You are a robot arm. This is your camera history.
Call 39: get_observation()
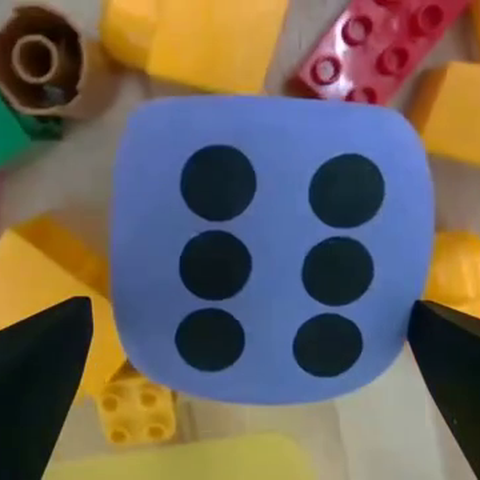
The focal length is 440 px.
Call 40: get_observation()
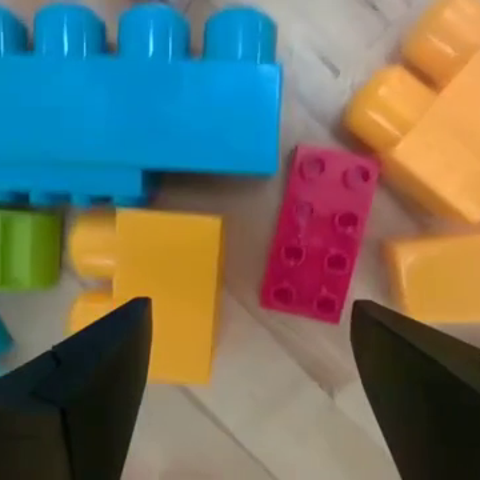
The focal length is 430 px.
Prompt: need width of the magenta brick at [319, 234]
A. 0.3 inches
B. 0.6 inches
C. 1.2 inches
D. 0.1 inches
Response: C

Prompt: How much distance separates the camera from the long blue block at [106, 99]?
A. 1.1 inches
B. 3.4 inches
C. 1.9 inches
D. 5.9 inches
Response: D

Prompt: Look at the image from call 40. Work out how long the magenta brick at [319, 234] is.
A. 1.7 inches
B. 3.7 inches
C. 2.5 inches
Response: C

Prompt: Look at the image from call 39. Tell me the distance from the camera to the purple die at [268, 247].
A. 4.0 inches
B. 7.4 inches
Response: A

